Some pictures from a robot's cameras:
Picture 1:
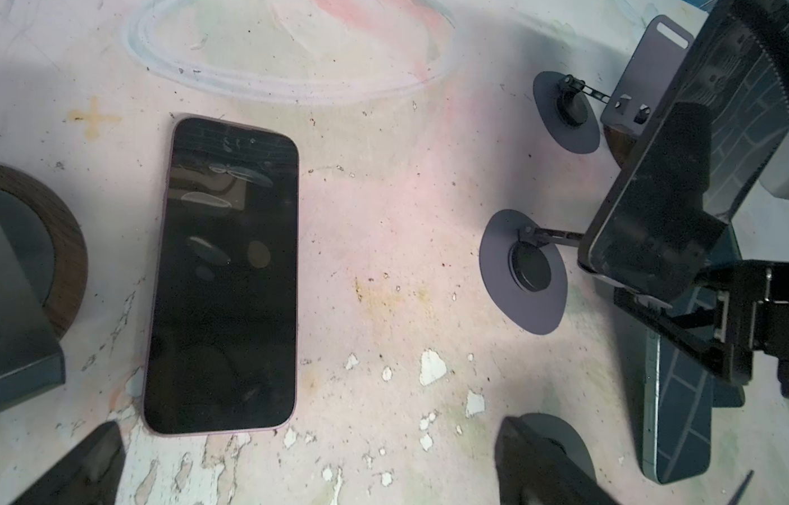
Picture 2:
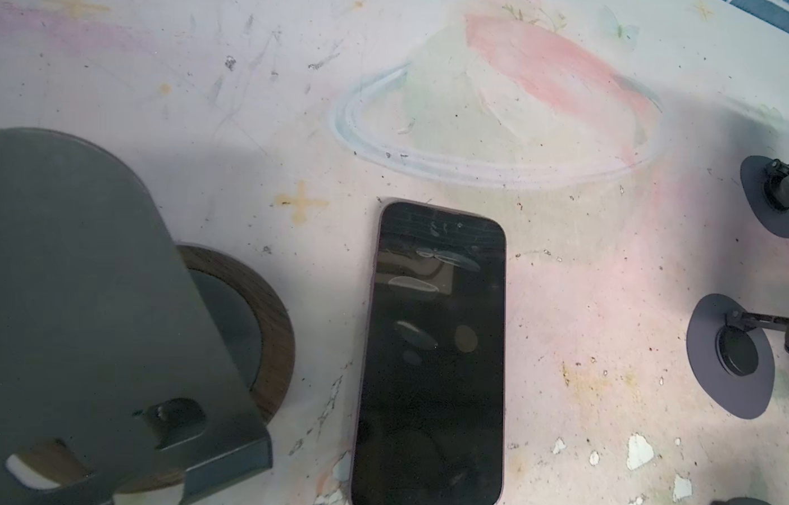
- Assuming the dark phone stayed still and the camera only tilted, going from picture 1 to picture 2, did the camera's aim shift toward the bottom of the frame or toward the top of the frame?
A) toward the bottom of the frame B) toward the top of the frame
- B
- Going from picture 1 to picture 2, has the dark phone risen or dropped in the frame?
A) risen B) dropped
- B
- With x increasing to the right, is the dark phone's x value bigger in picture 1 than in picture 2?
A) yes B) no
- B
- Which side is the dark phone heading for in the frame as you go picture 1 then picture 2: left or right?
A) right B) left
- A
